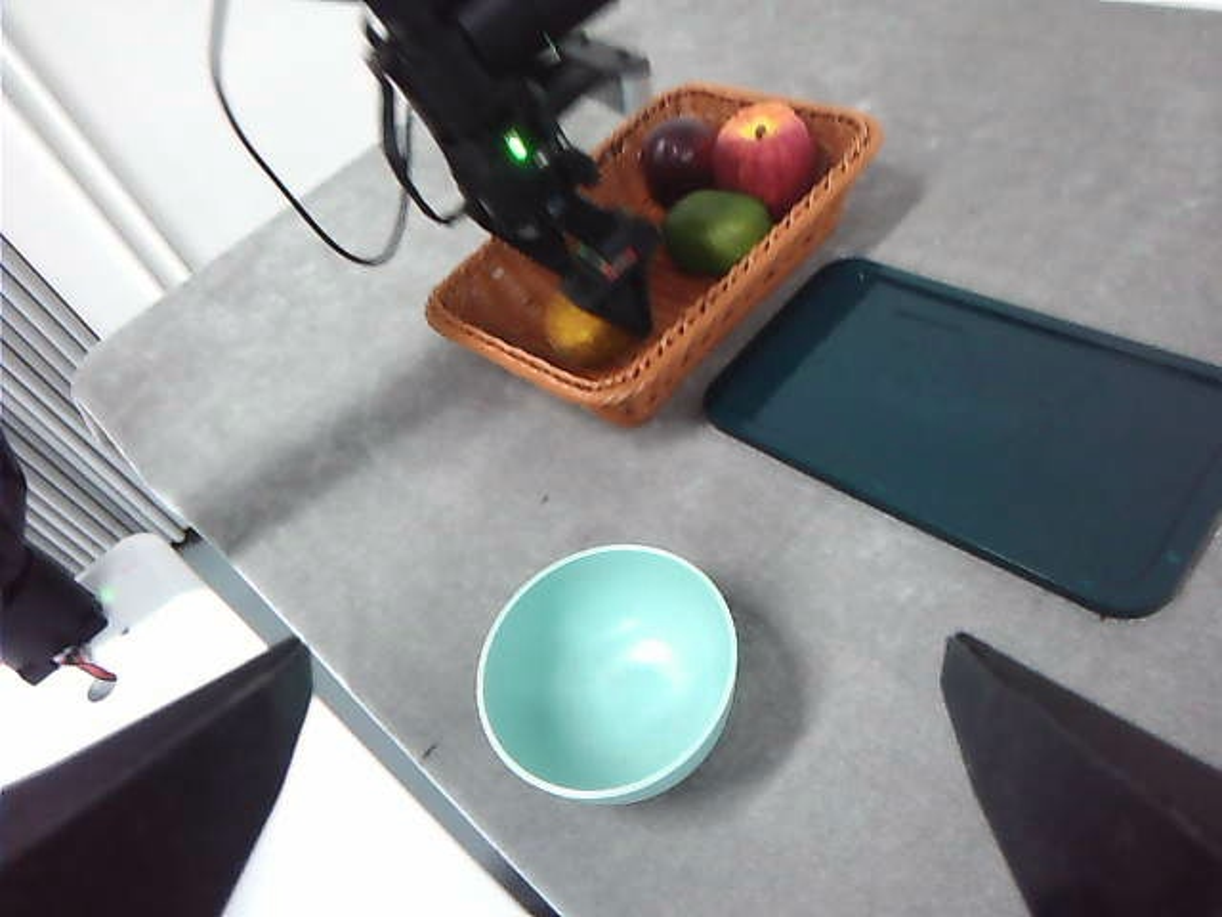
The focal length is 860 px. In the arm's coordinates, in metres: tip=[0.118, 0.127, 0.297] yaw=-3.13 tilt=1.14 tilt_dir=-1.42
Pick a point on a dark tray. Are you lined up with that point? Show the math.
Dark tray: at (1051, 444)
Going straight down, the gripper lands: below the image
Offset right in the image ≈ 0.153 m
Offset up in the image ≈ 0.253 m
Image right, in the arm's axes = (cos(yaw), sin(yaw)) = (cos(-3.13), sin(-3.13)) = (-1.000, -0.012)
Image up, in the arm's axes = (-sin(yaw), cos(yaw)) = (0.012, -1.000)
Move = offset right × image right + offset up × image up = 0.153 × (-1.000, -0.012) + 0.253 × (0.012, -1.000) = (-0.150, -0.255) m
Target = tip + move = (0.118, 0.127) + (-0.150, -0.255) = (-0.032, -0.128) m
Distance to move = √((-0.150)² + (-0.255)²) = 0.296 m
Lined up (within 0.02 m)? 0.296 ≥ 0.02, so no
